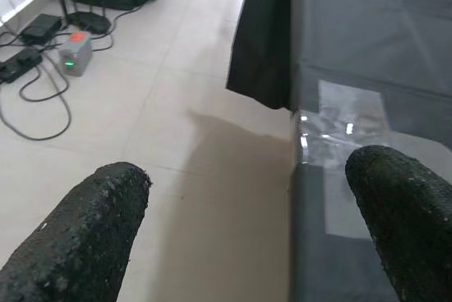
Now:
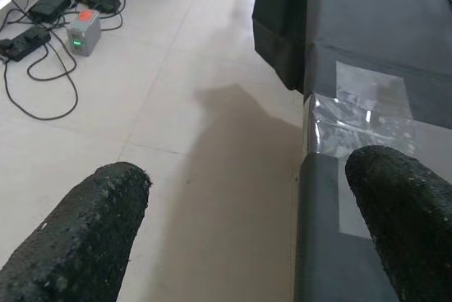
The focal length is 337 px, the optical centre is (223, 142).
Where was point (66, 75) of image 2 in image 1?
[59, 95]
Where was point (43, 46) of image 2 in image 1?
[35, 68]
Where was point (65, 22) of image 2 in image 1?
[56, 44]
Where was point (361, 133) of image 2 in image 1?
[343, 144]
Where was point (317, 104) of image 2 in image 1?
[303, 119]
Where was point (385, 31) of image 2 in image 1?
[362, 51]
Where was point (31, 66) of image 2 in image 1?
[24, 87]
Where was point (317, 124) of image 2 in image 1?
[304, 137]
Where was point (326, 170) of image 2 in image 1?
[314, 179]
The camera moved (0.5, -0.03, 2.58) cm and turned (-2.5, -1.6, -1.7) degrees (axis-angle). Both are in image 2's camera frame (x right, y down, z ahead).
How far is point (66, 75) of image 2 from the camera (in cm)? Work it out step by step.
Match in image 1: (59, 95)
Lens distortion: small
Corrected for the turn = (59, 95) rotated by (2.5, 1.6, 1.7) degrees = (71, 76)
Parallax in x = 71 − 66 = 5 px, too small to triangulate
Depth by eye ≈ 117.0 cm
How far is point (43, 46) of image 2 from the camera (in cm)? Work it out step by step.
Match in image 1: (35, 68)
Lens distortion: small
Corrected for the turn = (35, 68) rotated by (2.5, 1.6, 1.7) degrees = (48, 48)
Parallax in x = 48 − 43 = 5 px, too small to triangulate
Depth by eye ≈ 124.6 cm
